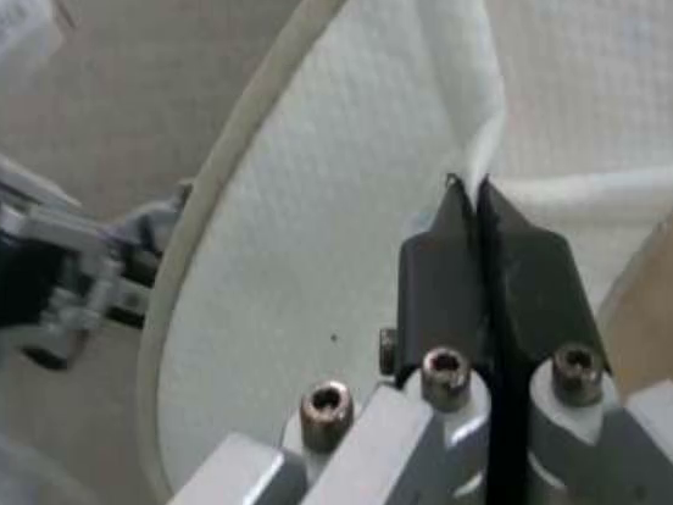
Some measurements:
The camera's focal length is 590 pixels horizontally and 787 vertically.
* **pixel (215,21) camera distance:** 125cm.
* **pixel (185,54) z distance from camera:** 115cm.
* **viewer distance to pixel (157,178):** 91cm.
* **pixel (167,44) depth:** 116cm.
